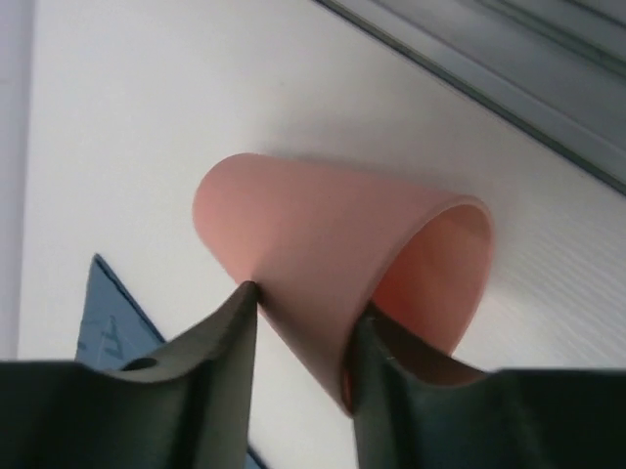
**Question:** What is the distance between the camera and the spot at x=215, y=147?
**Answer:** 10.5 in.

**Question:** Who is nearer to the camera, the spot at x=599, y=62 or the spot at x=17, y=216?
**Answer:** The closer one is the spot at x=599, y=62.

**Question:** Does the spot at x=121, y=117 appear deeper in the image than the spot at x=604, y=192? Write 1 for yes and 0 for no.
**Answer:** 1

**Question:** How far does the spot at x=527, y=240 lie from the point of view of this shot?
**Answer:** Close to 6.5 in.

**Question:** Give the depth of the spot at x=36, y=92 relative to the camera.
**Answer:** 16.3 in or so.

